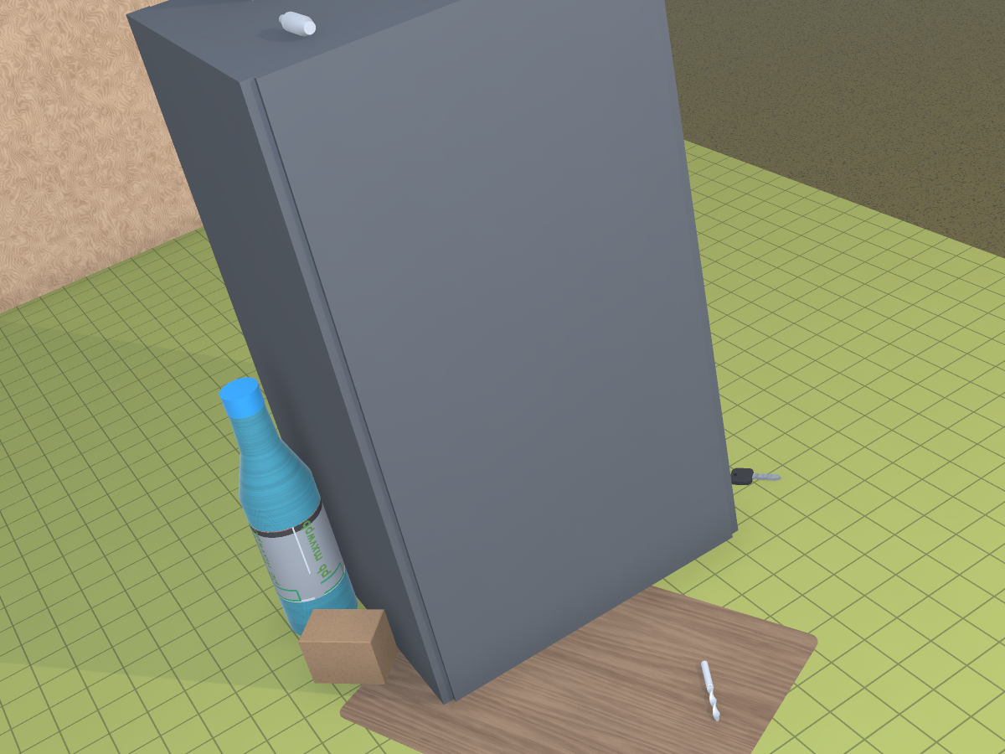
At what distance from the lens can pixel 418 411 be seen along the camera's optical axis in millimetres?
865

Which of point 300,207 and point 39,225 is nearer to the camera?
point 300,207

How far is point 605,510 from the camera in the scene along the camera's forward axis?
990 millimetres

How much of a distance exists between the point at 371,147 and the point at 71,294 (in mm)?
1088

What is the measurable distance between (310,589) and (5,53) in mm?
929

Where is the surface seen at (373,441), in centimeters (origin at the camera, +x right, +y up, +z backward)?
(-8.4, -4.3, -85.6)

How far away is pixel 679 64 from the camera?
11.990 feet

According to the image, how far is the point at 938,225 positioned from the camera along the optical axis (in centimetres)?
262.8

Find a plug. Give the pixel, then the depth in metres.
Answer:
[297, 23], 0.761 metres

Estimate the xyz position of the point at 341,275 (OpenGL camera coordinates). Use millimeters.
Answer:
(-98, 62, -796)

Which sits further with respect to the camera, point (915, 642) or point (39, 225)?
point (39, 225)

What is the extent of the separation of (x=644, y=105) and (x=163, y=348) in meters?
0.87

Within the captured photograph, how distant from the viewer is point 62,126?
168.8 cm

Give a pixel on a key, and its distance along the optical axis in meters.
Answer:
[749, 476], 1.132 meters

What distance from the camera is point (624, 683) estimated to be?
96.8cm

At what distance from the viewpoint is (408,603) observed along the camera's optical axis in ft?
3.08

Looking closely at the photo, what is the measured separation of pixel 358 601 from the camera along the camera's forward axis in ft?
3.63

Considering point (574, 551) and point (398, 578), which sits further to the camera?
point (574, 551)

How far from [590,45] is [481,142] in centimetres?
9.4
